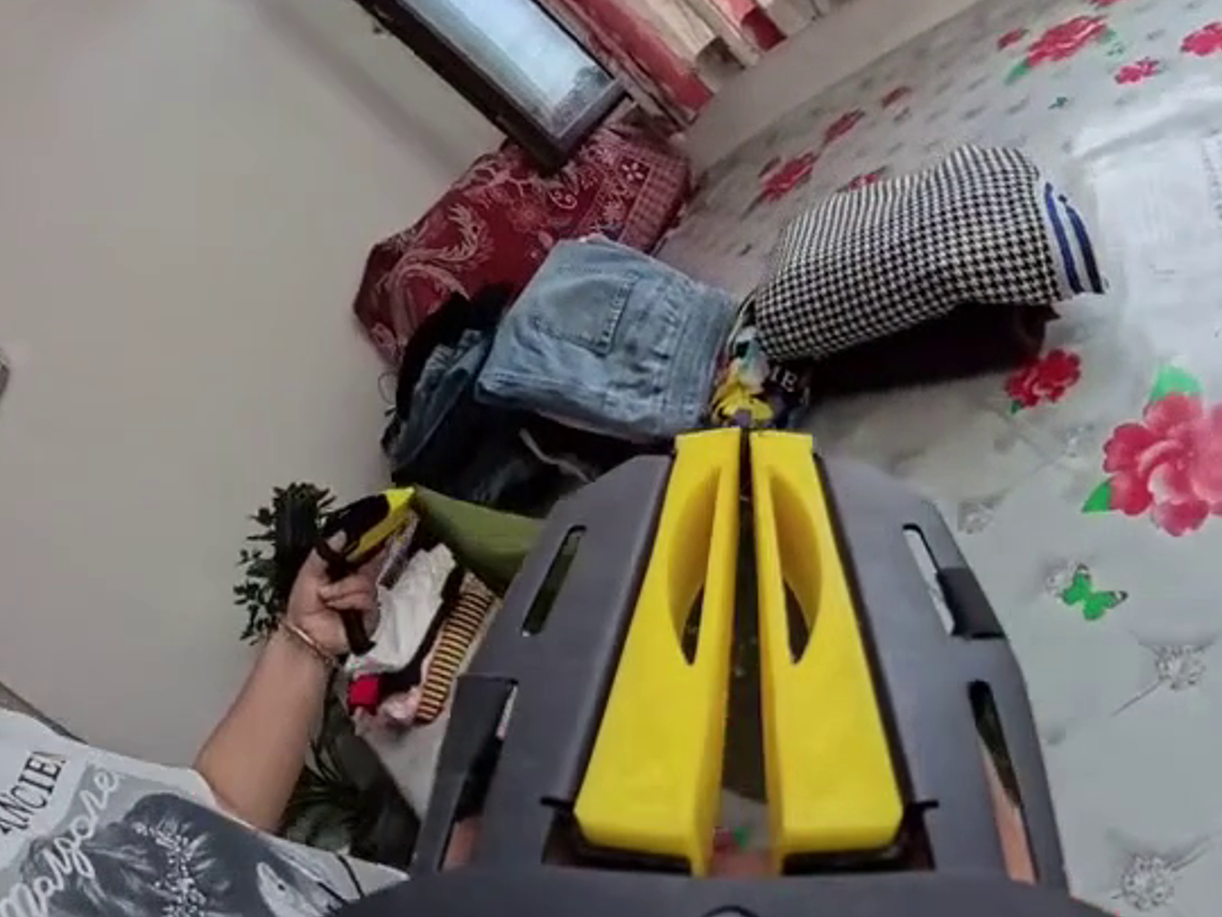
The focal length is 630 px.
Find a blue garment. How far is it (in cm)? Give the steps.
Location: (616, 340)
Edge pixels: (583, 428), (635, 252)
Size in pixels = √((635 − 583)² + (428 − 252)²) = 184 px
Physical size ≈ 30.0 cm
Depth = focal length × physical size / size in pixels = 630 × 30.0 / 184 = 102.7 cm
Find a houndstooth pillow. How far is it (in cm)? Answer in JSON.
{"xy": [888, 259], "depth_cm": 68.6}
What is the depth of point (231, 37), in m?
1.63
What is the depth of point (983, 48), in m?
1.26
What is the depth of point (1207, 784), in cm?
31.5
